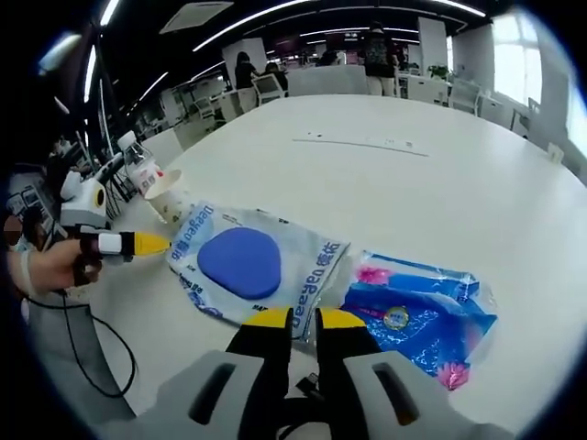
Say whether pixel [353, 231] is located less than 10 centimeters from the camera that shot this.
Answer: No
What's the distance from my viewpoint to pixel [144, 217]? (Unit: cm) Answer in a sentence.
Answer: Its depth is about 32.4 centimeters.
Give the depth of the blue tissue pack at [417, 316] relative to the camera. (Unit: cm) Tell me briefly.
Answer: Maybe 11.1 centimeters.
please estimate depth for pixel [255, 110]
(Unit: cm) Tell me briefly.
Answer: Somewhere near 79.2 centimeters.
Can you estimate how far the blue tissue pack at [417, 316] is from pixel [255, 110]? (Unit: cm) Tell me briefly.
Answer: Somewhere around 96.3 centimeters.
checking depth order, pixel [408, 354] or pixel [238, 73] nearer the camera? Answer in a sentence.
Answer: The nearer one is pixel [408, 354].
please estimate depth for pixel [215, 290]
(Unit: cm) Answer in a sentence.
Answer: That's 17.5 centimeters.
